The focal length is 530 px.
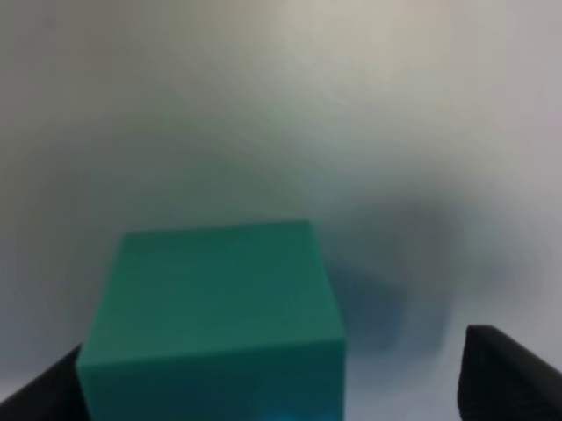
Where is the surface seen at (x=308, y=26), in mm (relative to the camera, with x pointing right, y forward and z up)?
(6, 112, 38)

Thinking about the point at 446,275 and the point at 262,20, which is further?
the point at 446,275

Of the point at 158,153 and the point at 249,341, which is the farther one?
the point at 158,153

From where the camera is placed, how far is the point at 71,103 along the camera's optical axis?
0.12 meters

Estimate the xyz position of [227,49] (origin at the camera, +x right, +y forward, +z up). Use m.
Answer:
(-0.011, 0.113, 0.033)

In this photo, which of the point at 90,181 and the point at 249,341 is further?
the point at 90,181

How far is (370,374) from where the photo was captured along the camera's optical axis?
0.523ft

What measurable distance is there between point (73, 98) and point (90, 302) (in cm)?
5.4

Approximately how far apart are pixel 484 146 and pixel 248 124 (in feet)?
0.18

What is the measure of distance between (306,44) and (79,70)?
0.05m

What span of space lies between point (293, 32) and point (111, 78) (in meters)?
0.04

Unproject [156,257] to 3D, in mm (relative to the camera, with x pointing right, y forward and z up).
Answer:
(-28, 121, -11)

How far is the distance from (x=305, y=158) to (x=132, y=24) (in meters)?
0.05

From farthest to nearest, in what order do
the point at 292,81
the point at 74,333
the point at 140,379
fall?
the point at 74,333 → the point at 292,81 → the point at 140,379

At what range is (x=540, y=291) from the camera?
14.8 centimetres

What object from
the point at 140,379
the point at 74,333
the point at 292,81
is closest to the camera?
the point at 140,379

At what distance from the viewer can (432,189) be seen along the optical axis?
0.13m

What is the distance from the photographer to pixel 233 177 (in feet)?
0.41

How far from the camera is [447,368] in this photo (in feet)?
0.53

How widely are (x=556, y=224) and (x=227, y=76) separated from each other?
0.09 metres

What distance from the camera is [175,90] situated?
11.6 cm

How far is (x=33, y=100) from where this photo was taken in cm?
11.4

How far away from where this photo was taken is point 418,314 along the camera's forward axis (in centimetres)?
15.1
